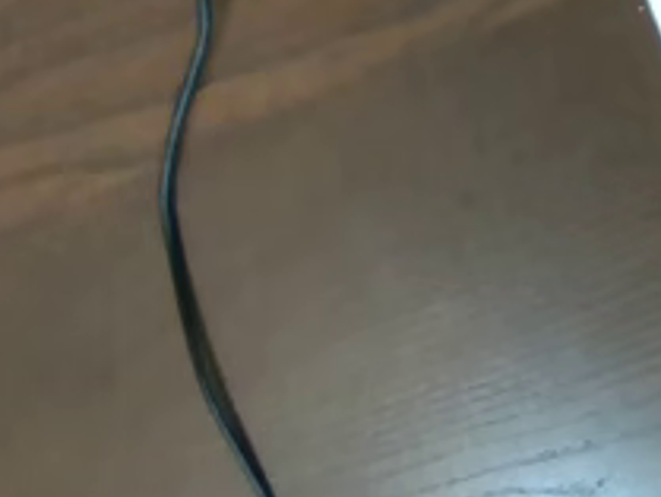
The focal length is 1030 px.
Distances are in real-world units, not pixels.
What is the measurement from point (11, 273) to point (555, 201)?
0.228 metres

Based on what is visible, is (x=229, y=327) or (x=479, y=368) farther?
(x=229, y=327)

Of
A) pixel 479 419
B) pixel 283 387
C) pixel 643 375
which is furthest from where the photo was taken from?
pixel 283 387

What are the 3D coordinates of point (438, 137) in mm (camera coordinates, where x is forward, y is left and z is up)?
(389, -41, 41)

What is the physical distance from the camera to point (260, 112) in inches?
16.25

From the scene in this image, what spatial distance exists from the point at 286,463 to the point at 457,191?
13.3 centimetres

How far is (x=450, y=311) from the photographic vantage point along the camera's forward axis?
39.6 cm

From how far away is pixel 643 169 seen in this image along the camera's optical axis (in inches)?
14.33

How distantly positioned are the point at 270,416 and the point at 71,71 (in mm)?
156

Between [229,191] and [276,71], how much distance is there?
50mm

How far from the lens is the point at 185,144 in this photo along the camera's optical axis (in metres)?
0.426

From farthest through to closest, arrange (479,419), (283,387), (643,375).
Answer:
(283,387)
(479,419)
(643,375)

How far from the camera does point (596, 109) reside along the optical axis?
367 millimetres

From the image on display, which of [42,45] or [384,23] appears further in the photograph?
[42,45]

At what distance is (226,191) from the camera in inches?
16.61

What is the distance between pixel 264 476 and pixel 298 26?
0.587 feet

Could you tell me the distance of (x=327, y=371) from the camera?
1.367 feet

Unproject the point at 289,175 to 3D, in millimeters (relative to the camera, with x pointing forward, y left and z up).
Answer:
(412, 14, 28)

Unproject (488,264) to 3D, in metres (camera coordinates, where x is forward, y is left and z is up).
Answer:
(0.389, -0.060, -0.006)

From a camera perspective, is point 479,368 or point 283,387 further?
point 283,387

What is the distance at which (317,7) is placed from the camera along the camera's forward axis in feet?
1.312

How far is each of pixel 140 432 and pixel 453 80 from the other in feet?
0.642

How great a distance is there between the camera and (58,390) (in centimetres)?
45.9
